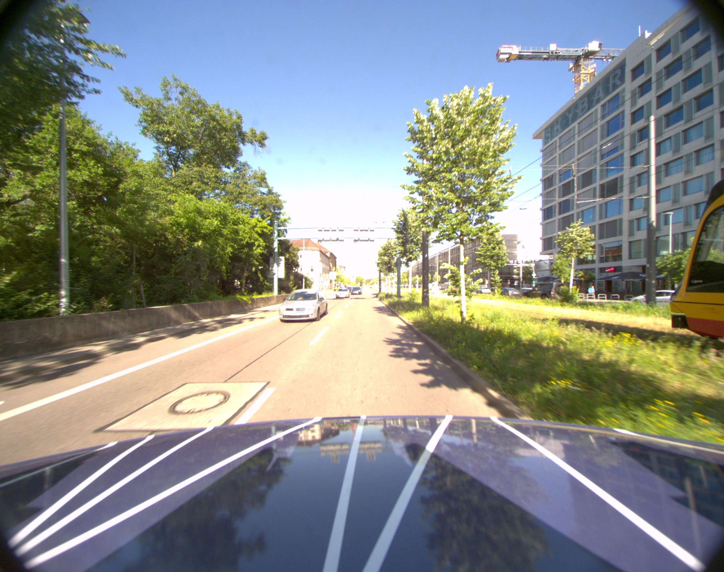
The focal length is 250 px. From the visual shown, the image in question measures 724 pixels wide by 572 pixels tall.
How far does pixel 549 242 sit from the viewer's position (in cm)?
5124

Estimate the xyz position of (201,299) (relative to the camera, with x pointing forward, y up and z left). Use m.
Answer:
(14.50, -0.62, 9.23)

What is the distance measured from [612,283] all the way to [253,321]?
51979 millimetres

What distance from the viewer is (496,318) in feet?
28.9

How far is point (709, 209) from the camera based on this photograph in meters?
4.61

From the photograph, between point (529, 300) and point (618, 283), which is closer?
point (529, 300)

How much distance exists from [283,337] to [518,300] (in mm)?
21292

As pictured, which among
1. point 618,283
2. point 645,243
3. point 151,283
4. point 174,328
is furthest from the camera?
point 618,283

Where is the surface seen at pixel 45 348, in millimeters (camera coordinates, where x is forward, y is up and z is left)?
(5933, -1385, 7414)

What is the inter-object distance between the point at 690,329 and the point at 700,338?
195 mm

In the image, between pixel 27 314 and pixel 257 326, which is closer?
pixel 27 314

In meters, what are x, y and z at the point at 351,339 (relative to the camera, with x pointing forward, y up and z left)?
(7.96, -1.59, 0.36)

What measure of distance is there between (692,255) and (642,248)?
1170mm

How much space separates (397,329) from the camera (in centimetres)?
964

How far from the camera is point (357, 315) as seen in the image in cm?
1439

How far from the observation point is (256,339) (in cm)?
848

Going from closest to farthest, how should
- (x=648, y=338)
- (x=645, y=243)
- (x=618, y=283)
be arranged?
1. (x=645, y=243)
2. (x=648, y=338)
3. (x=618, y=283)

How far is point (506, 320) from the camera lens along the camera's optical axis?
30.6ft

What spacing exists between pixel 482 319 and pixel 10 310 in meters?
13.1

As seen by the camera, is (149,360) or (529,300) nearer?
(149,360)

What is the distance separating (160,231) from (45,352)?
10.7 meters

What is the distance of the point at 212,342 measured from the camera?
8.06 metres

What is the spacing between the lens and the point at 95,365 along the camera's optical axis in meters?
5.88
